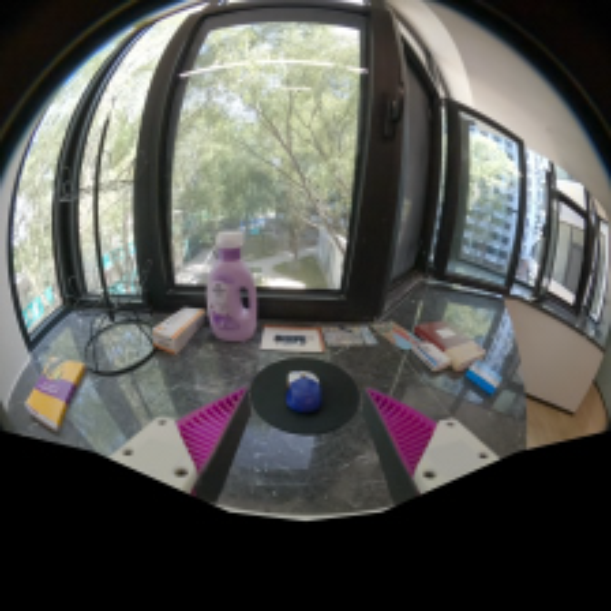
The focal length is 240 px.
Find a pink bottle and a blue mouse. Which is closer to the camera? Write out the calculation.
Pink bottle: pixel (230, 320), depth ≈ 56.9 cm
Blue mouse: pixel (304, 385), depth ≈ 40.8 cm
Compare the depths: 40.8 < 56.9
Closer: blue mouse
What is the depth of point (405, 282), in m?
1.076
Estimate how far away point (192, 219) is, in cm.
60.3
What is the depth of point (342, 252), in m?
0.690
